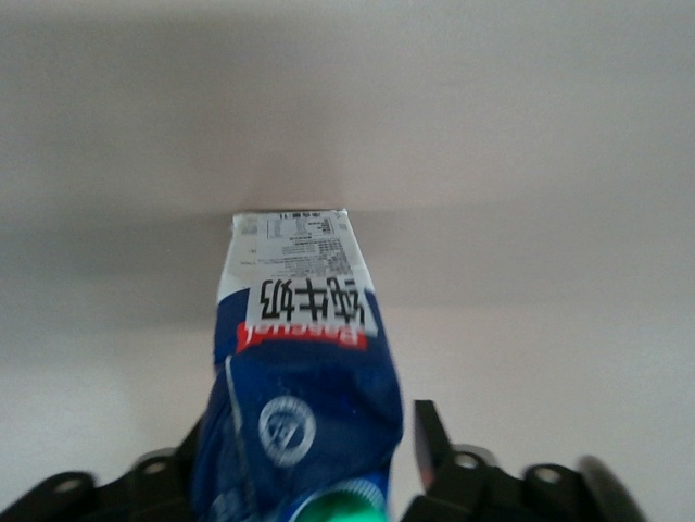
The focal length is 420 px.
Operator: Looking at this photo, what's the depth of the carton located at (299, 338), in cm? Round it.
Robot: About 14 cm.
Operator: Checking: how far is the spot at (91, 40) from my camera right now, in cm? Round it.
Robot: About 21 cm.
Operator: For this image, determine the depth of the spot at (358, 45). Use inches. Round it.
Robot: About 9 in.
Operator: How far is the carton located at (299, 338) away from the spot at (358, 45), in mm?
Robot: About 166 mm.
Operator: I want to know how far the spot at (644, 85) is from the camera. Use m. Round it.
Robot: About 0.25 m.
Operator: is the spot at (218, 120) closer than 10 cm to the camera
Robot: No.
